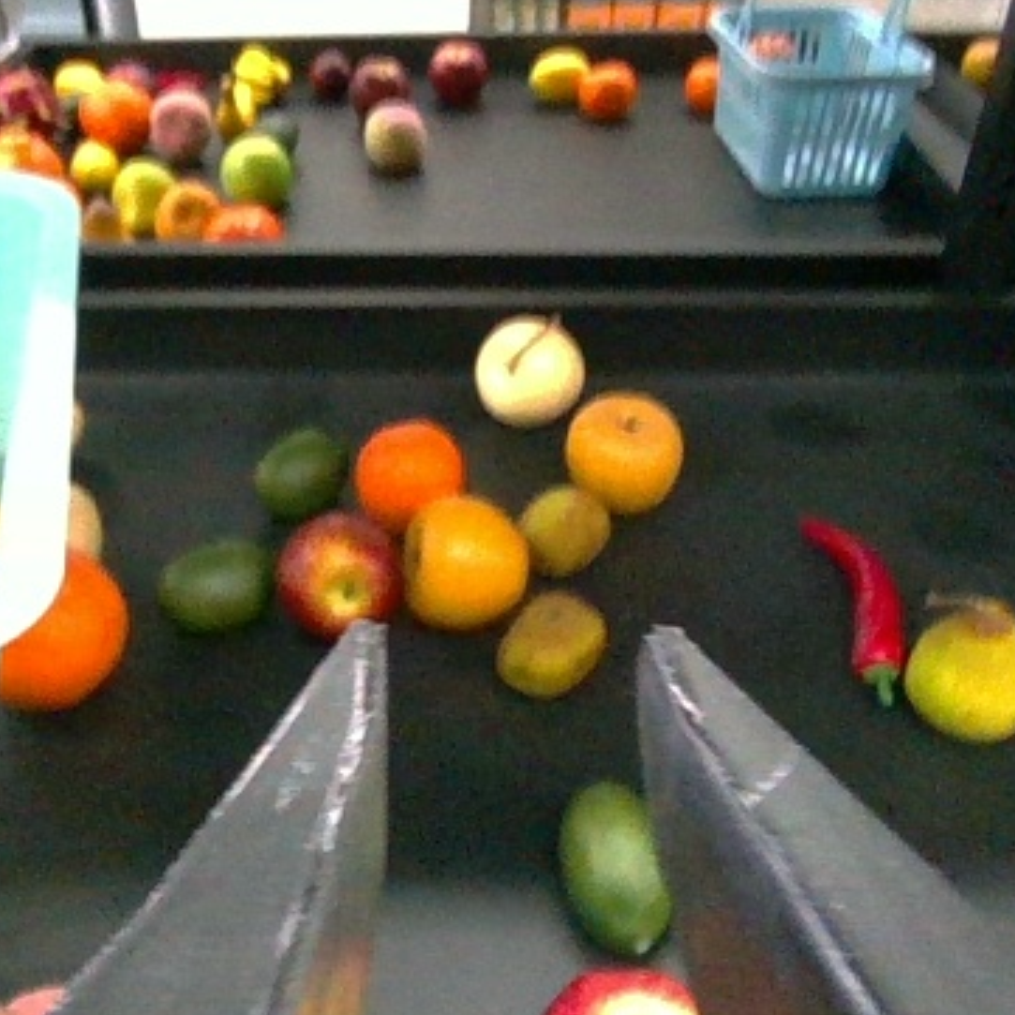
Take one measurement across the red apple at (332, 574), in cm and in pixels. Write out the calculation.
Actual size ≈ 8.0 cm
Edges: (279, 591), (397, 554)
Apparent size = √((397 - 279)² + (591 - 554)²) = 124 px
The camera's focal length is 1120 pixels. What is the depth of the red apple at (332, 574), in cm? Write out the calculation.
Depth = focal length · actual size / apparent size = 1120 · 8.0 / 124 = 72.3 cm
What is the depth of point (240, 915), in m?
0.065
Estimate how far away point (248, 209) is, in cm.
119.3
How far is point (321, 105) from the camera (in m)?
1.624
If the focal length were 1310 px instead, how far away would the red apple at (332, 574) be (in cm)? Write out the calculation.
Depth = focal length · actual size / apparent size = 1310 · 8.0 / 124 = 84.5 cm
